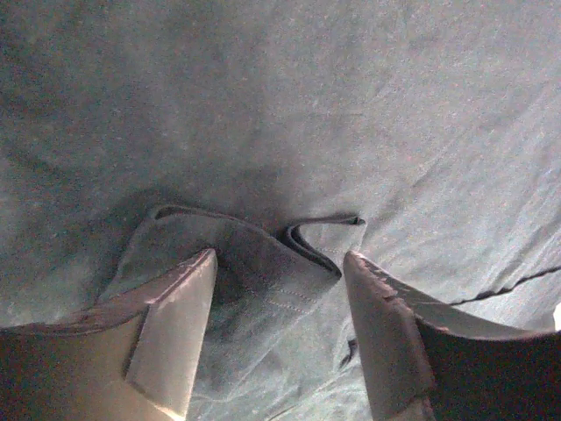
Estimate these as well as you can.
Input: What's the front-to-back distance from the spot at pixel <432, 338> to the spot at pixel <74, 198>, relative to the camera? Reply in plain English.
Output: The spot at pixel <74, 198> is farther by 56 millimetres.
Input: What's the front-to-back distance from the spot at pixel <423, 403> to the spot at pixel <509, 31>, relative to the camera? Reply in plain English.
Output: The spot at pixel <509, 31> is farther by 112 millimetres.
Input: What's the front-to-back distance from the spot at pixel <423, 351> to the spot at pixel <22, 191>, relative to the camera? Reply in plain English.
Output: The spot at pixel <22, 191> is farther by 45 millimetres.
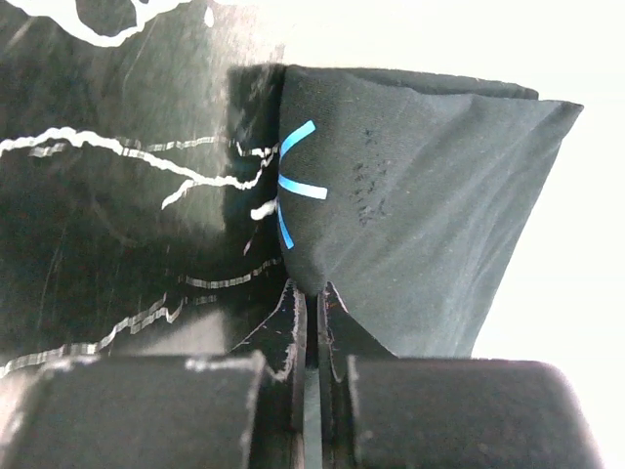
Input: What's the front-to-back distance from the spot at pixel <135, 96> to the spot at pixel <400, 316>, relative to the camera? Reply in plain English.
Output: The spot at pixel <400, 316> is farther by 113 millimetres.
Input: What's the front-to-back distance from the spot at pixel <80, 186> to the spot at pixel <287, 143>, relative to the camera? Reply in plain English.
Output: The spot at pixel <287, 143> is farther by 34 millimetres.
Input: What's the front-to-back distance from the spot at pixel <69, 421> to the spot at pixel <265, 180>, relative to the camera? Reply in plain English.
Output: The spot at pixel <265, 180> is farther by 99 millimetres.
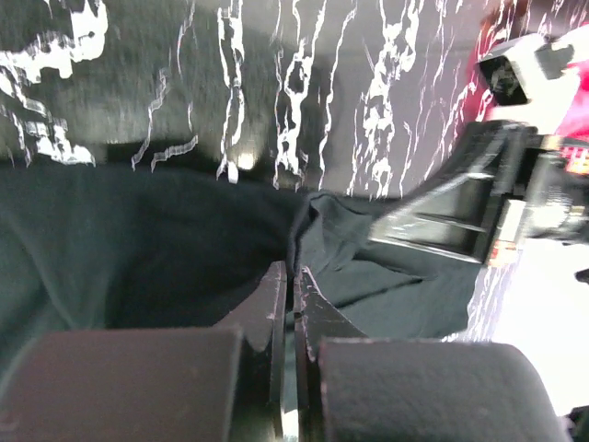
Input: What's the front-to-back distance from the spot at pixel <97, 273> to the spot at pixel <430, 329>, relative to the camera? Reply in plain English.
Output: The spot at pixel <430, 329> is farther by 374 millimetres.
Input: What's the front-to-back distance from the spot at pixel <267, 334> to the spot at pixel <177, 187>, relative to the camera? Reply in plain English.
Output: The spot at pixel <177, 187> is farther by 168 millimetres.
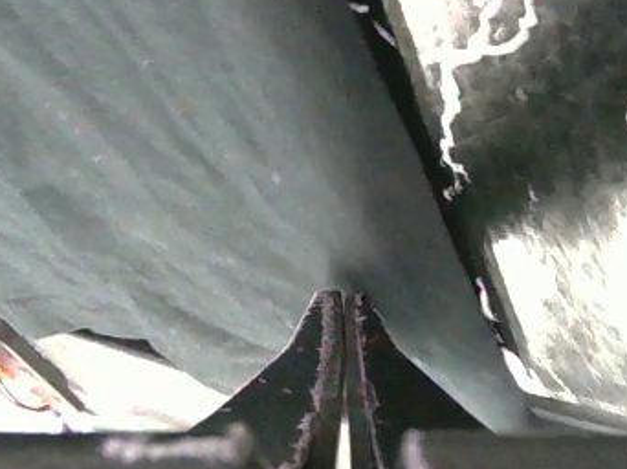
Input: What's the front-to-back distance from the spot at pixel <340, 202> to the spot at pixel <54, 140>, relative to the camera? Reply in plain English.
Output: The spot at pixel <54, 140> is farther by 46 millimetres.
